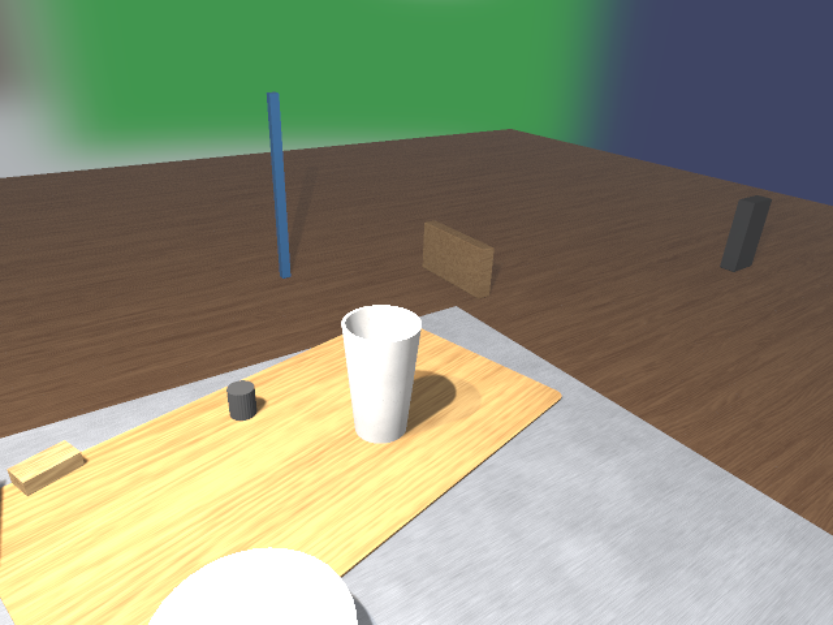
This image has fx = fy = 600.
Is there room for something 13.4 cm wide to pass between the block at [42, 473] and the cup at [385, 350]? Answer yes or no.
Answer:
yes
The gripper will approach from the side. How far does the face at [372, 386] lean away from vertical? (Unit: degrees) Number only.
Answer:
6
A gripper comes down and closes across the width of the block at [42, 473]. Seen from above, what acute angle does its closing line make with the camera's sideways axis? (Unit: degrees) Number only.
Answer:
34
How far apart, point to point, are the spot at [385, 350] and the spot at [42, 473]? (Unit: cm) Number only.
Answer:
29.0
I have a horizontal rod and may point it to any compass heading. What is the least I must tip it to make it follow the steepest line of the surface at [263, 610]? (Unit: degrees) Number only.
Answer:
36
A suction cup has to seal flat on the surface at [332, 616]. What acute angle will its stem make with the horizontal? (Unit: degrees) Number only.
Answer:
36
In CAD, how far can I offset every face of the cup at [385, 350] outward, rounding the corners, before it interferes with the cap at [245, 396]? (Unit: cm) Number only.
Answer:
9.4
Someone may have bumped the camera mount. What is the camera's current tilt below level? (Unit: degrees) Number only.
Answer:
27
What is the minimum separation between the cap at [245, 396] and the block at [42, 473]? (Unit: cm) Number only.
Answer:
12.5
